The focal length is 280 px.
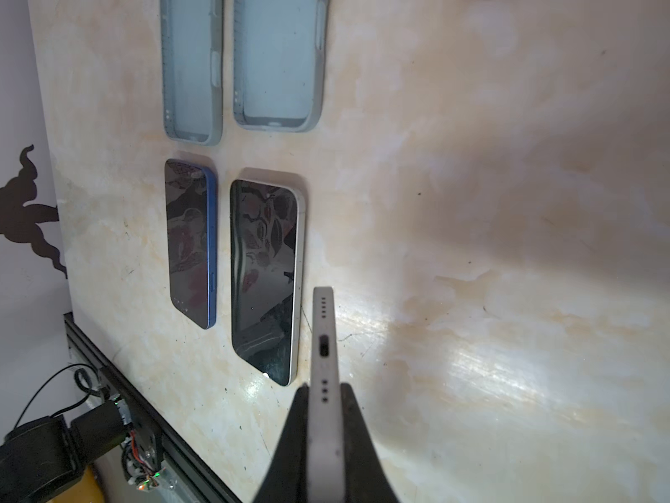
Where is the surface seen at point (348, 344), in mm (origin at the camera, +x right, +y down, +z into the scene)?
(8, 58, 191)

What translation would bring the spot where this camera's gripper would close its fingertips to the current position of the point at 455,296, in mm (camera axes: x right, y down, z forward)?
(67, -25, 52)

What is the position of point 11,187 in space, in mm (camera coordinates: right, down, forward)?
(-599, -110, 491)

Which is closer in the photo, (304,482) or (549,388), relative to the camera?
(304,482)

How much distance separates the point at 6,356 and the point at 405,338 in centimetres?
80.2

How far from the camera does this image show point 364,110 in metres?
0.155

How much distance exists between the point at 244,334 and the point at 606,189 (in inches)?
9.35

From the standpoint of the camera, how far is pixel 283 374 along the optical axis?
221 mm

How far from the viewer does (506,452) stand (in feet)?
0.491

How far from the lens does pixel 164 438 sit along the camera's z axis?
0.387 m

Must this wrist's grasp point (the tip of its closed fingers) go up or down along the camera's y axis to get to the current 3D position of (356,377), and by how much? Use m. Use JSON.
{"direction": "down", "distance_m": 0.032}

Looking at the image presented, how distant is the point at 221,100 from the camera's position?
0.215 metres

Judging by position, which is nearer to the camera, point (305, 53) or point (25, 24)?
point (305, 53)

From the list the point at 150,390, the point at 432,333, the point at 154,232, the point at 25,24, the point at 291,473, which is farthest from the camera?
the point at 25,24

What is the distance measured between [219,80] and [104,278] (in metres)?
0.381

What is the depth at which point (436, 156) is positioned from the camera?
5.52 inches

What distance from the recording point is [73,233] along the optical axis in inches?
18.48

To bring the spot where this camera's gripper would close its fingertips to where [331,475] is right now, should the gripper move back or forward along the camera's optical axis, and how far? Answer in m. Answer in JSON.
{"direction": "back", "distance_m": 0.036}

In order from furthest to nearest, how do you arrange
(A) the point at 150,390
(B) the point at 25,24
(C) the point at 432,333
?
(B) the point at 25,24
(A) the point at 150,390
(C) the point at 432,333

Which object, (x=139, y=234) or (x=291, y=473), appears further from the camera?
(x=139, y=234)

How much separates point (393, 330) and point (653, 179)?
0.406 ft

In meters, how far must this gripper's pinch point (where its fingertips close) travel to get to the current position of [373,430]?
0.120

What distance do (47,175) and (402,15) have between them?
71.6cm

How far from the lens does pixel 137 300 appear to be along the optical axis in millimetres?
368

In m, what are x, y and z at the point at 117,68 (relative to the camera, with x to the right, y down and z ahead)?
(-0.242, -0.191, 0.295)

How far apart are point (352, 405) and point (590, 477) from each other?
129 millimetres

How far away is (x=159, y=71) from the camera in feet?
0.829
